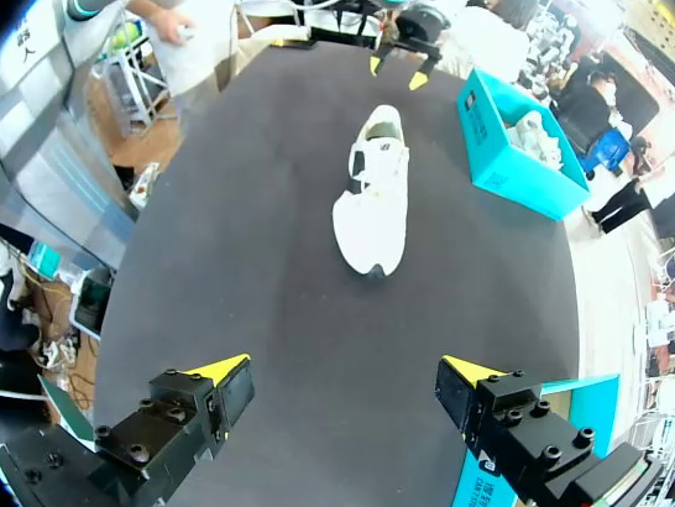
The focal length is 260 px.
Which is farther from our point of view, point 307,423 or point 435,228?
point 435,228

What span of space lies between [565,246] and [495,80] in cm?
50.7

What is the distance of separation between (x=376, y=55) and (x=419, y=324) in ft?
1.74

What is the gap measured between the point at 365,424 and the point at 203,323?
0.28m

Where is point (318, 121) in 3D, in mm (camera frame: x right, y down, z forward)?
(-44, -290, 520)

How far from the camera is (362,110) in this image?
0.55 m

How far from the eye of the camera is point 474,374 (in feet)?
0.27

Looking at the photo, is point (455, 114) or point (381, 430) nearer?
point (381, 430)

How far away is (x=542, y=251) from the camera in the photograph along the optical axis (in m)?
0.46

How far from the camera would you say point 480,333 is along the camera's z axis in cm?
37.5

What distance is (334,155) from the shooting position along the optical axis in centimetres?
48.3

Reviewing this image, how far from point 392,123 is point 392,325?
331 millimetres

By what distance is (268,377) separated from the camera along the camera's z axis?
0.32 meters

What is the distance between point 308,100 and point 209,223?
1.243 ft

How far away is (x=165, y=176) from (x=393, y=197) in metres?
0.45

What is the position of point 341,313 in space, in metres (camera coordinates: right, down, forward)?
(0.006, 0.086, 0.368)

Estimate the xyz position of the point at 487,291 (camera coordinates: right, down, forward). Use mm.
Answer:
(268, 65, 407)

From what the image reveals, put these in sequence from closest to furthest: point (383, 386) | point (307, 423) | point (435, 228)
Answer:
1. point (307, 423)
2. point (383, 386)
3. point (435, 228)

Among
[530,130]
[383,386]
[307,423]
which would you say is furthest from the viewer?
[530,130]

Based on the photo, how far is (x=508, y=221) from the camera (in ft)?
1.56

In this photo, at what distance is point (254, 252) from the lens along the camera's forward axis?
15.33 inches

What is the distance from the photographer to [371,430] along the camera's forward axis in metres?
0.30

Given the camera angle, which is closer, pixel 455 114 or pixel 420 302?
pixel 420 302
